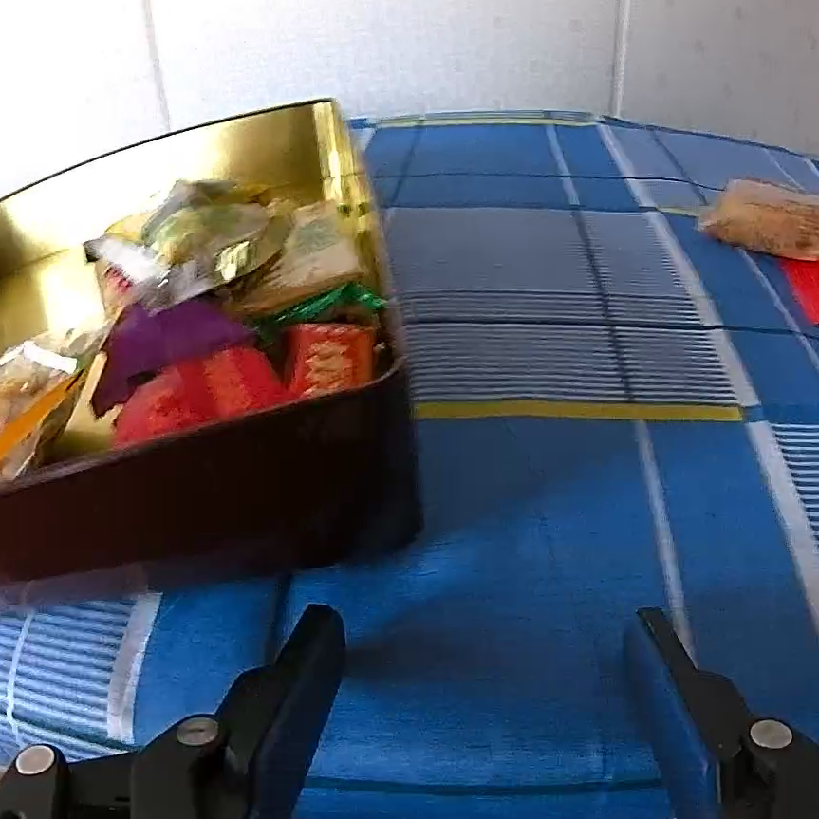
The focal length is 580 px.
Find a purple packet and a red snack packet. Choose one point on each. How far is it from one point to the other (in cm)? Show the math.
Purple packet: pixel (146, 343), depth ≈ 15.0 cm
Red snack packet: pixel (325, 360), depth ≈ 15.4 cm
Offset across the image ≈ 5.7 cm
Depth offset = 15.4 - 15.0 = 0.4 cm
Total distance = √(offset across the image² + depth offset²) = √(5.7² + 0.4²) = 5.7 cm
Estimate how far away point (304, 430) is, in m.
0.103
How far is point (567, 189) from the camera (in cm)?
29.6
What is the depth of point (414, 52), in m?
0.380
